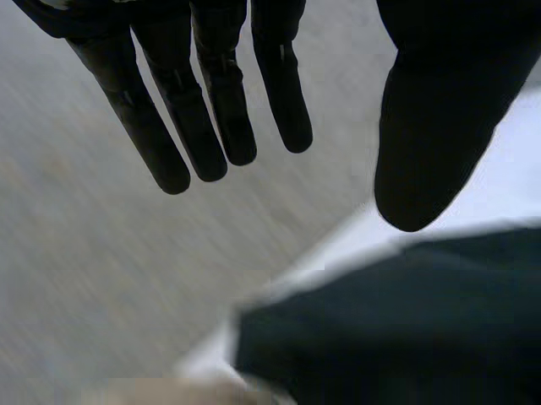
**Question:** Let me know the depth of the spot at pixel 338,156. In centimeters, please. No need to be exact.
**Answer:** 71 centimeters.

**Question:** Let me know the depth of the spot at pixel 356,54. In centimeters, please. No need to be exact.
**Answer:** 74 centimeters.

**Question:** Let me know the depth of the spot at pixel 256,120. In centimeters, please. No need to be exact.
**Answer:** 66 centimeters.

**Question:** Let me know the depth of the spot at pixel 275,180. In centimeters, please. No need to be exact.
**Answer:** 66 centimeters.

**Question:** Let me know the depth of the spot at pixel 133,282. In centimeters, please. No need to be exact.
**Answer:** 57 centimeters.

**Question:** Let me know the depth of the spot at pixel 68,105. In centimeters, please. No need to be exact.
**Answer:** 54 centimeters.

